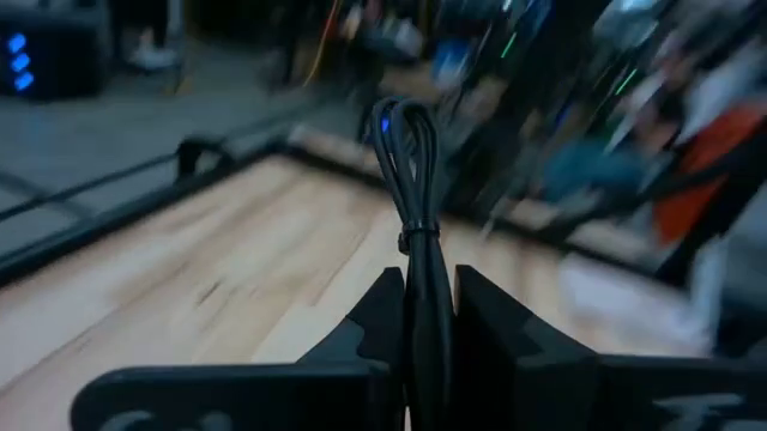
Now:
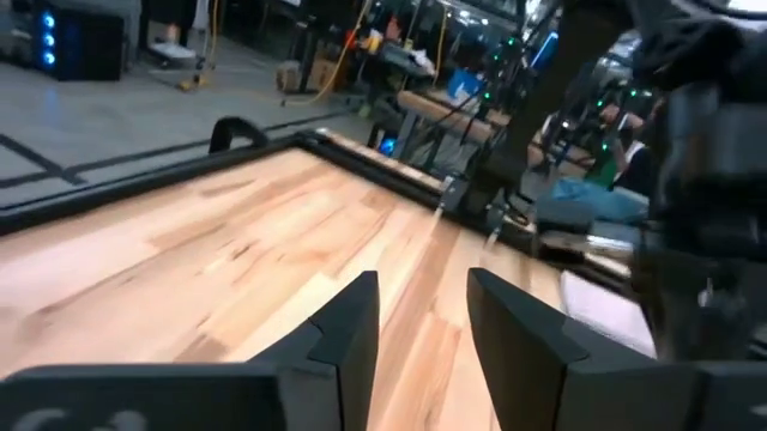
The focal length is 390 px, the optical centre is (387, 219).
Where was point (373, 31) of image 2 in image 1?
[352, 11]
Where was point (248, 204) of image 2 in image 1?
[218, 232]
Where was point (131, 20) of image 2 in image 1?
[102, 30]
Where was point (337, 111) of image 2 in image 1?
[327, 97]
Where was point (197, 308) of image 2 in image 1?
hidden
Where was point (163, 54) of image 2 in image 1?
[138, 65]
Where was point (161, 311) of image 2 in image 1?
hidden
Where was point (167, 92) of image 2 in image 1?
[149, 101]
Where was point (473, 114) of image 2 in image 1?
[462, 87]
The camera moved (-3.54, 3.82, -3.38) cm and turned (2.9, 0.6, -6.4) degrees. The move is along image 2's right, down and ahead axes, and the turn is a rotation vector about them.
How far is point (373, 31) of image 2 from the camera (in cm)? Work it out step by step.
In image 1: (352, 11)
Lens distortion: small
With the camera's turn undone = (352, 11) rotated by (-2.9, -0.6, 6.4) degrees = (371, 33)
Disparity in x = 371 - 373 = -2 px, too small to triangulate
Depth ≈ 410.6 cm
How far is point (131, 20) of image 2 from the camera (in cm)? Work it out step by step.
In image 1: (102, 30)
Lens distortion: small
With the camera's turn undone = (102, 30) rotated by (-2.9, -0.6, 6.4) degrees = (124, 23)
Disparity in x = 124 - 131 = -7 px, too small to triangulate
Depth ≈ 309.0 cm
